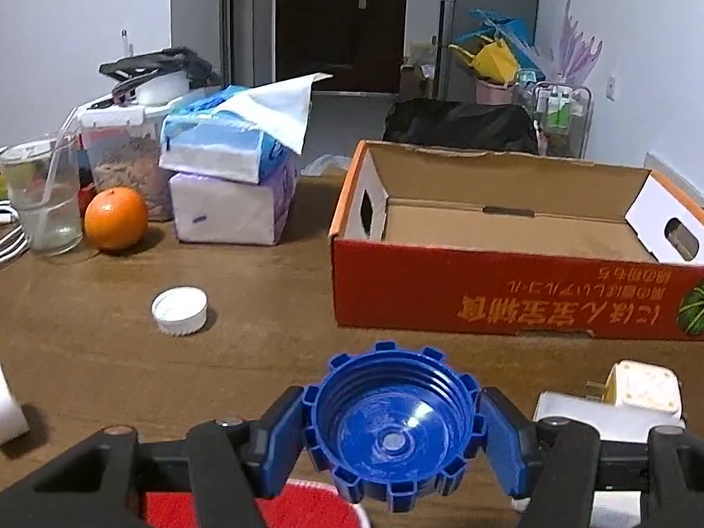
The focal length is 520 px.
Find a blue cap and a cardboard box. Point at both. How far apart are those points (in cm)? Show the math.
Blue cap: at (396, 423), depth ≈ 15.0 cm
Cardboard box: at (556, 262), depth ≈ 32.5 cm
Offset in the image plane ≈ 11.7 cm
Depth offset = 32.5 - 15.0 = 17.5 cm
Straight-line distance = √(offset in the image plane² + depth offset²) = √(11.7² + 17.5²) = 21.1 cm
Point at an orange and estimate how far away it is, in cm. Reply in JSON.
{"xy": [116, 219], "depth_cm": 41.6}
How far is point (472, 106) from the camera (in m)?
1.530
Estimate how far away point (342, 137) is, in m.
3.311
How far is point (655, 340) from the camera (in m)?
0.360
